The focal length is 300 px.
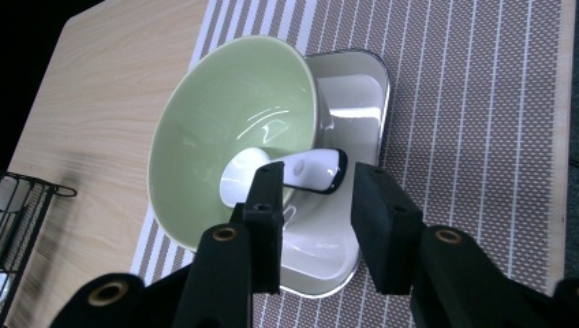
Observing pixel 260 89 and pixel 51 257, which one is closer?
pixel 260 89

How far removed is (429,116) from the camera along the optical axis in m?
0.17

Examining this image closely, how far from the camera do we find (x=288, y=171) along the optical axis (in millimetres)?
101

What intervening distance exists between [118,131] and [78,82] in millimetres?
210

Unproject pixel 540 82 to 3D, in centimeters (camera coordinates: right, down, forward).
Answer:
(12.5, -4.1, 14.6)

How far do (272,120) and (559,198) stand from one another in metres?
0.16

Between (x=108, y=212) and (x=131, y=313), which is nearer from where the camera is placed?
(x=131, y=313)

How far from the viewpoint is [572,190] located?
12.9 cm

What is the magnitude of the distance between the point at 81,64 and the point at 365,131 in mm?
542

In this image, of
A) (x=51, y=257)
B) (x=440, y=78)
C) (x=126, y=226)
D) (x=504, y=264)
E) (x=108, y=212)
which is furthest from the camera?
(x=51, y=257)

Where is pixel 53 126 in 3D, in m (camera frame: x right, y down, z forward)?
(-0.399, -0.066, 0.501)

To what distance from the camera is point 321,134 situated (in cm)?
13.2

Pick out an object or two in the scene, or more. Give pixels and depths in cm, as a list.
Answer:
- bowl (234,137): 21.5 cm
- plate (355,138): 18.9 cm

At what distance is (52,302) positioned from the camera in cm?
34.6

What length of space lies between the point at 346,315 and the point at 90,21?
2.150 feet

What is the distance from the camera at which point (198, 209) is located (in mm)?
189

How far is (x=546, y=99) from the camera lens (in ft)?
0.47

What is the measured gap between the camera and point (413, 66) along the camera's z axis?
184 millimetres
